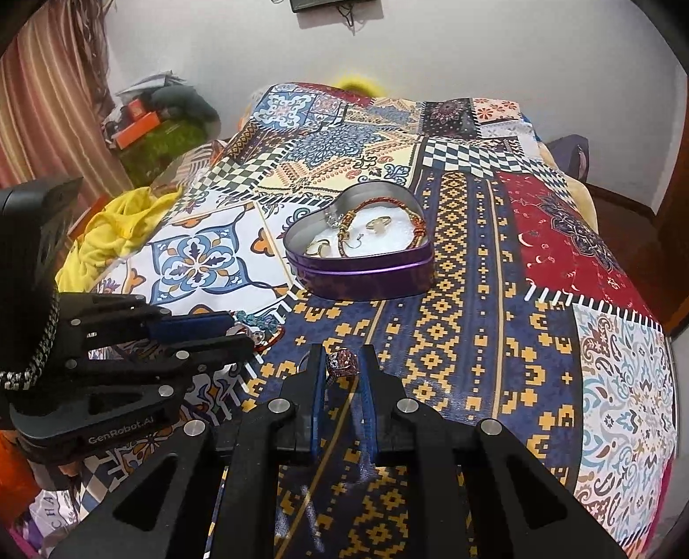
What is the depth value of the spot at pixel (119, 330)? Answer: Around 4.7 in.
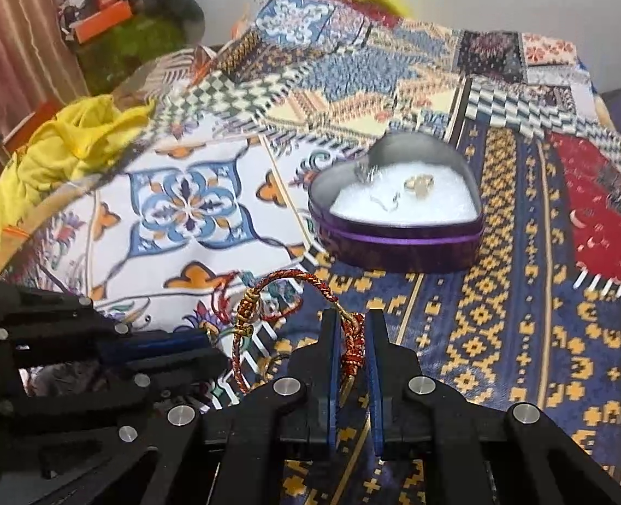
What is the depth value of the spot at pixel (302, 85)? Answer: Around 13.0 in.
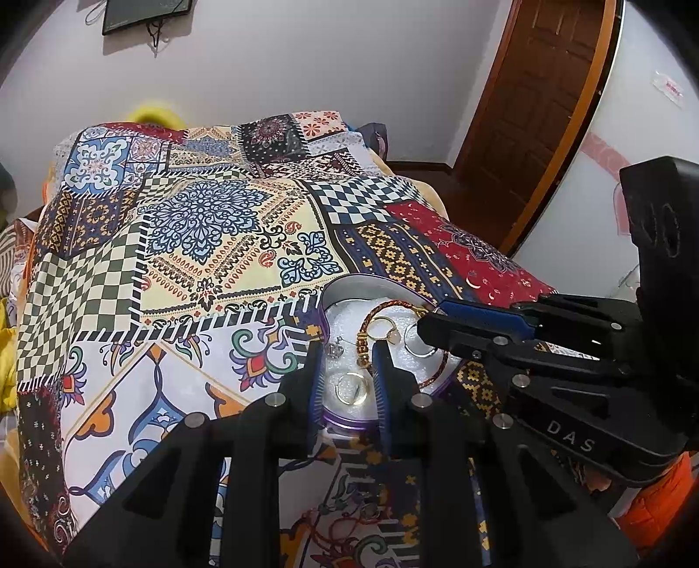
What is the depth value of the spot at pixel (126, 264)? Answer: Around 6.7 in.
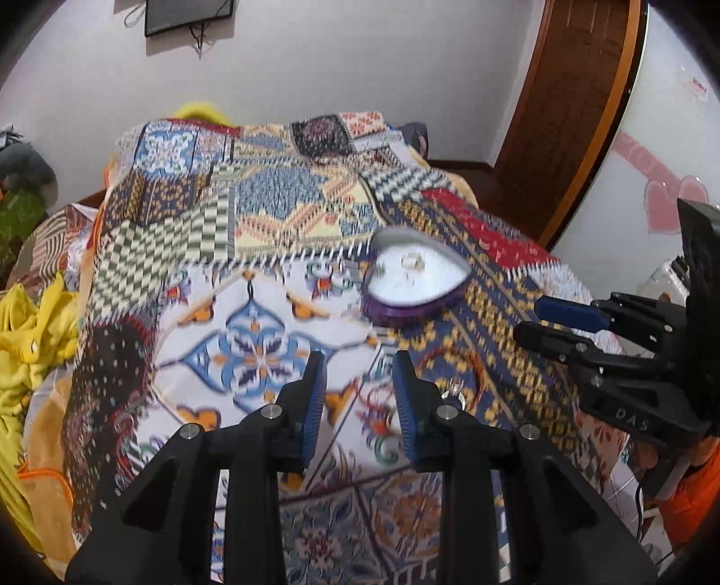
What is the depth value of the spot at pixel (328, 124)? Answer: Around 26.0 in.
